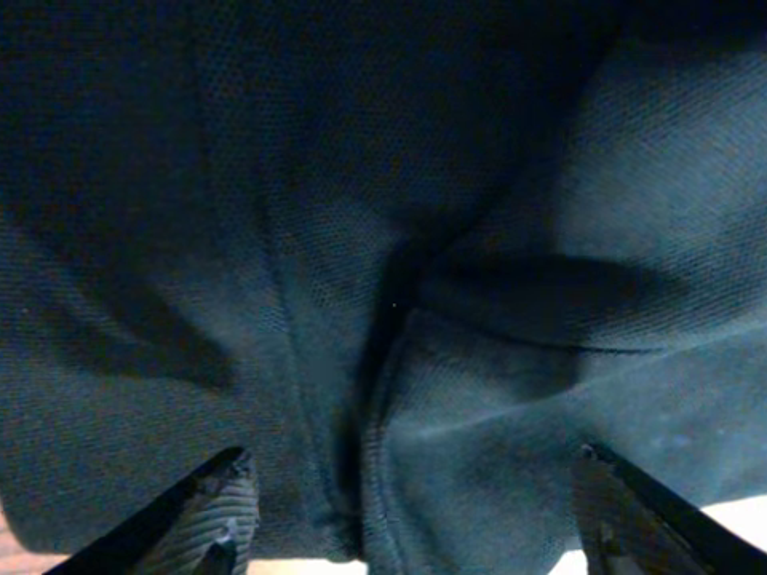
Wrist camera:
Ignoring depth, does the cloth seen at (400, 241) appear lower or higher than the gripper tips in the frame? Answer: Higher.
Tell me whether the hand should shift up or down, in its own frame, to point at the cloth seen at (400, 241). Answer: Up.
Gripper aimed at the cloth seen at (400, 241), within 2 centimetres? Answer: No.
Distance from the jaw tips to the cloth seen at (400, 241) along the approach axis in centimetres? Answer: 2.3 centimetres.
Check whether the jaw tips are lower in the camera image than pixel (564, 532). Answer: No.
